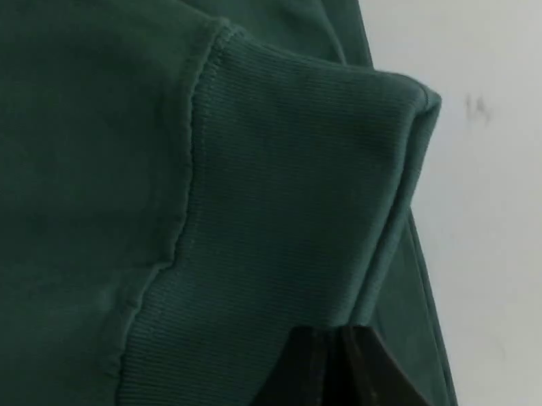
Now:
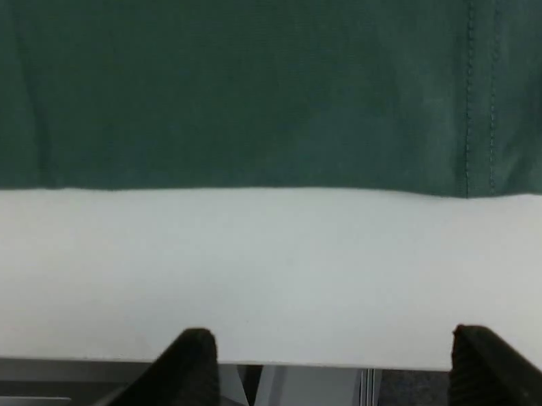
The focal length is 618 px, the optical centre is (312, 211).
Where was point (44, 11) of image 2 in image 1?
out of view
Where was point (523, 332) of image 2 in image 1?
out of view
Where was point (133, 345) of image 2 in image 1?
out of view
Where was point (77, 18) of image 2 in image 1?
out of view
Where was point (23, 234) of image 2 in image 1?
out of view
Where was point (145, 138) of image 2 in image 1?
out of view
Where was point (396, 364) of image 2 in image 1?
out of view
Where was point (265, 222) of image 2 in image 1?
out of view
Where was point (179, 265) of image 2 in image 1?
out of view
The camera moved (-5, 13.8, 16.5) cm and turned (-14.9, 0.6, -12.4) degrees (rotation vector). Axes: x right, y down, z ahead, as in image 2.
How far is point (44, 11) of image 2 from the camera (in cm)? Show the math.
Same point in image 1: out of view, so can't triangulate
Estimated depth ≈ 17.3 cm
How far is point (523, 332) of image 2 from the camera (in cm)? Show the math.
Same point in image 1: out of view, so can't triangulate
Estimated depth ≈ 19.9 cm
